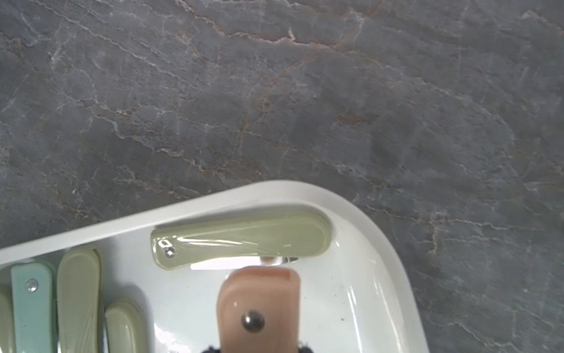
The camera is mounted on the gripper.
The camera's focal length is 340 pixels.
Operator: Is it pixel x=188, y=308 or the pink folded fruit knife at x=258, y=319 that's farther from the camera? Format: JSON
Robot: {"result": "pixel x=188, y=308"}
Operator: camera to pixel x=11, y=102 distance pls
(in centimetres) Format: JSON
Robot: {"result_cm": 20.0}
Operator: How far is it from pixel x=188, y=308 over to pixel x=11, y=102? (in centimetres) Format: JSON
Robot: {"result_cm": 16.3}
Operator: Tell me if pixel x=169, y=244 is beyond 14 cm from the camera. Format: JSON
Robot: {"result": true}
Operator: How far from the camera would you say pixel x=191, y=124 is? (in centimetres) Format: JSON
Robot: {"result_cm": 19.8}
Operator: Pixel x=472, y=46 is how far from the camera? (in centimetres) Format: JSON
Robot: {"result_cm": 19.2}
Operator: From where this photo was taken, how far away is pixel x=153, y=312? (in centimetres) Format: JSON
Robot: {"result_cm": 20.3}
